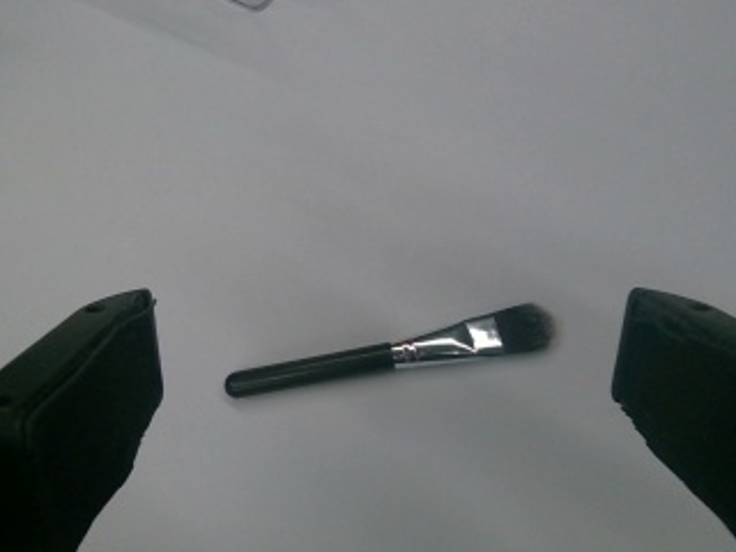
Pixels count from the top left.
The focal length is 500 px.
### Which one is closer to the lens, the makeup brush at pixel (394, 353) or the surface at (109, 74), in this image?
The makeup brush at pixel (394, 353)

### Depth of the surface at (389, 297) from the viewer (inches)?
9.1 in

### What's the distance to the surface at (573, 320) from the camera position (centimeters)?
21.9 cm

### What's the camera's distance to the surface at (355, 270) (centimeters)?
23.7 cm

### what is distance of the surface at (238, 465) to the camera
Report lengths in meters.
0.211 m

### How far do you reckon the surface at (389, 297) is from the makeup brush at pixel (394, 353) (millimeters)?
29 mm

